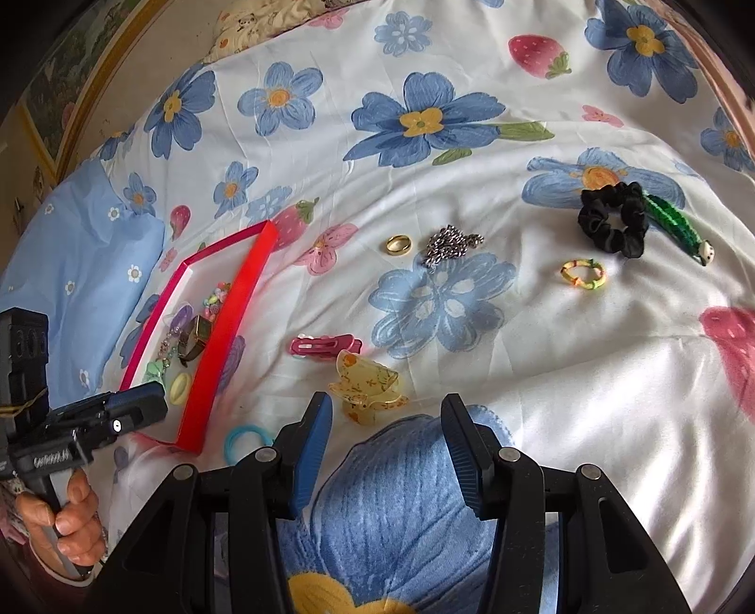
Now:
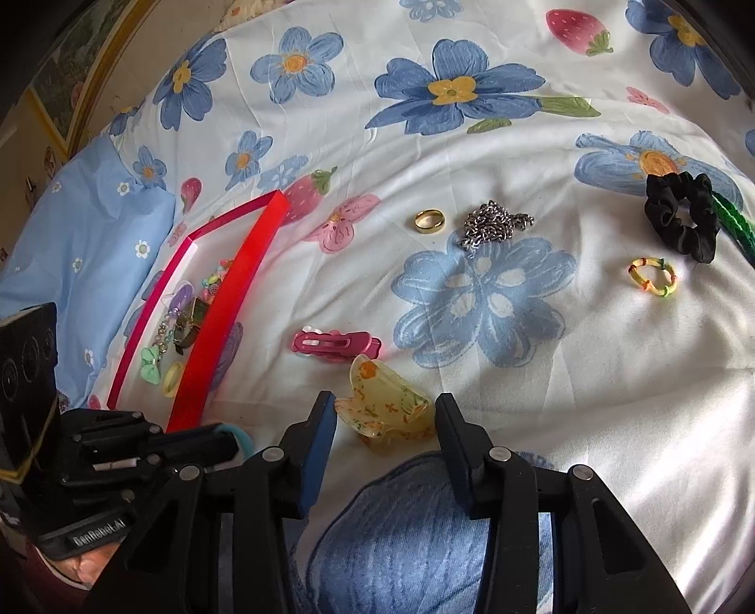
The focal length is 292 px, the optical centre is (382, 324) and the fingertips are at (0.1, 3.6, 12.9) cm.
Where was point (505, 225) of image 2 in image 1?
[460, 244]
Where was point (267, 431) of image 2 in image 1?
[271, 421]
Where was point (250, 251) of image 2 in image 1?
[247, 275]
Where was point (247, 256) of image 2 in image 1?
[244, 279]
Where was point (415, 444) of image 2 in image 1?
[392, 412]
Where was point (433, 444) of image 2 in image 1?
[406, 412]
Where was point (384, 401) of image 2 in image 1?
[365, 379]
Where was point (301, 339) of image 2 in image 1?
[297, 344]
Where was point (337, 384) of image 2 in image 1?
[328, 376]
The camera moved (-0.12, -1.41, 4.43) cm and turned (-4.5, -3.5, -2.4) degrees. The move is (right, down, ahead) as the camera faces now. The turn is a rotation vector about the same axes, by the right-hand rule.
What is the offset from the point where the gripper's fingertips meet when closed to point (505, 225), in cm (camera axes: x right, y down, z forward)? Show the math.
Same point in image 1: (460, 244)
Lens distortion: too large to triangulate
Depth ≈ 17.4 cm
Right of the camera ≈ 8.2 cm
Down from the camera ≈ -6.6 cm
Offset = (right, down, depth) − fingertips = (8.2, -6.6, 17.4) − (0.1, 3.6, 12.9) = (8.1, -10.2, 4.5) cm
Between the fingers? no
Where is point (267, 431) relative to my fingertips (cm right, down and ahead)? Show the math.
Same point in image 1: (271, 421)
Lens distortion: too large to triangulate
Depth ≈ 14.9 cm
Right of the camera ≈ -6.6 cm
Down from the camera ≈ 6.2 cm
Offset = (right, down, depth) − fingertips = (-6.6, 6.2, 14.9) − (0.1, 3.6, 12.9) = (-6.7, 2.6, 2.0) cm
Between the fingers? no
